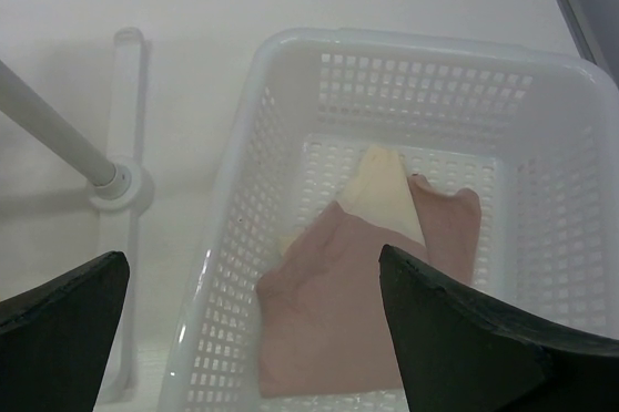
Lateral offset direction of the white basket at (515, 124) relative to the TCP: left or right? Right, no doubt.
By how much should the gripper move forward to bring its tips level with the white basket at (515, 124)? 20.1 centimeters along the approach axis.
